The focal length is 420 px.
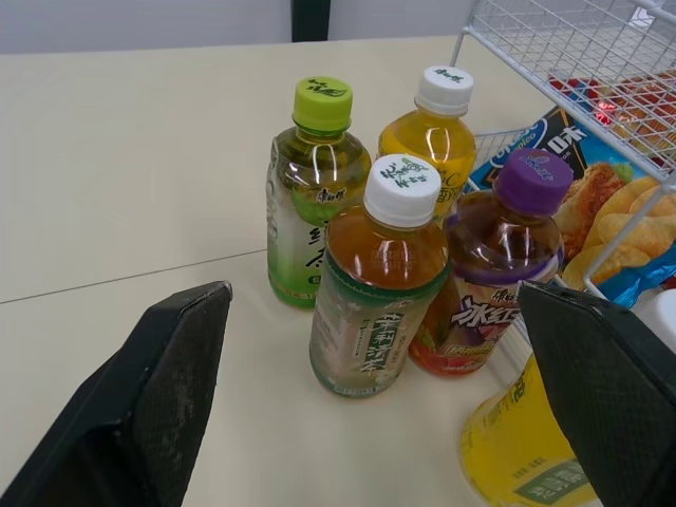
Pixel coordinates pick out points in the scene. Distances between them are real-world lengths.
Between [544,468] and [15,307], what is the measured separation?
0.325 m

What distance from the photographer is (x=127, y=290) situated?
29.3cm

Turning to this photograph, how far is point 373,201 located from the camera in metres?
0.166

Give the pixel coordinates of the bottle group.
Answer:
(382, 285)

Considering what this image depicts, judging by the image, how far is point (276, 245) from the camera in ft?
0.863

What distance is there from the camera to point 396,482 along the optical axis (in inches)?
8.87

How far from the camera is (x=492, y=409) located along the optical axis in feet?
0.698

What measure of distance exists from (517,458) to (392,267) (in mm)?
106

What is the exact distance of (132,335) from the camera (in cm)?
6.9

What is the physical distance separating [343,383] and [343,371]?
1.5 centimetres

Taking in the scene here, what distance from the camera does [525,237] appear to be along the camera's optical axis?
193 millimetres

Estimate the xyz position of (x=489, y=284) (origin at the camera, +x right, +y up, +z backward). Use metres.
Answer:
(0.073, -0.015, -0.201)

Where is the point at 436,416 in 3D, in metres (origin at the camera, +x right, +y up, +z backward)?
(0.059, -0.099, -0.251)

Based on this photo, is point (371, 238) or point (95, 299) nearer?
point (371, 238)

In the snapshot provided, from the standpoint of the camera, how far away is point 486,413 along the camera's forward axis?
0.220m

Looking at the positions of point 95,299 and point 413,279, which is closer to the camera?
point 413,279

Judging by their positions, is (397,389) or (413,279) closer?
(413,279)

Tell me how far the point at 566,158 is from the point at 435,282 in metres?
0.181
